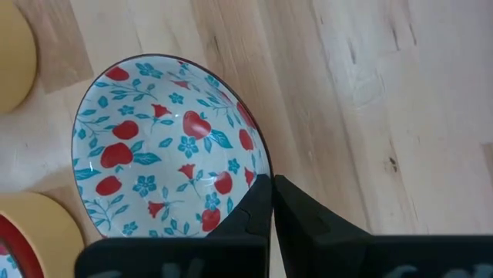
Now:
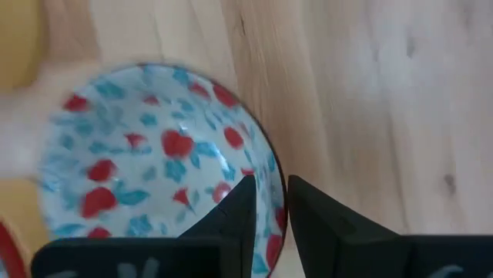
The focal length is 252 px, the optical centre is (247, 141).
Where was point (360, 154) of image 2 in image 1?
[322, 145]
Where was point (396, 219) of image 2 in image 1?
[355, 197]
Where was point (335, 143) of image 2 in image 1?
[300, 137]
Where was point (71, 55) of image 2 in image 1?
[63, 75]
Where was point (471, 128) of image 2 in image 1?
[406, 118]
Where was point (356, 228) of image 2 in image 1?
on the gripper
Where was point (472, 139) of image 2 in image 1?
[407, 127]
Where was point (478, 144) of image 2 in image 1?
[412, 131]
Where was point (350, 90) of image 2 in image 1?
[309, 93]
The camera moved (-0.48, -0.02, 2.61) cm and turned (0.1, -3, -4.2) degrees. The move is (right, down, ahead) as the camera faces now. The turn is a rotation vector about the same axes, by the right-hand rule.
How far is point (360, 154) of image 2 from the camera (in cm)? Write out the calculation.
In image 1: (322, 145)
Lens distortion: small
With the camera's turn undone = (322, 145) rotated by (-0.1, 3, 4.2) degrees = (336, 152)
Parallax in x = 336 - 360 = -24 px
Pixels from centre = 336 - 247 = 89 px
Depth = (focal length · move right - pixels from centre · move ahead) / parallax = (252 · (-0.48) - 89 · 2.61) / (-24) = (-120.96 - 232.29) / (-24) = -353.25 / (-24) = 14.7 cm
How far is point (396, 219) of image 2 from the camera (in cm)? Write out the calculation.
In image 1: (355, 197)
Lens distortion: small
With the camera's turn undone = (355, 197) rotated by (-0.1, 3, 4.2) degrees = (366, 207)
Parallax in x = 366 - 396 = -30 px
Pixels from centre = 366 - 247 = 119 px
Depth = (focal length · move right - pixels from centre · move ahead) / parallax = (252 · (-0.48) - 119 · 2.61) / (-30) = (-120.96 - 310.59) / (-30) = -431.55 / (-30) = 14.4 cm
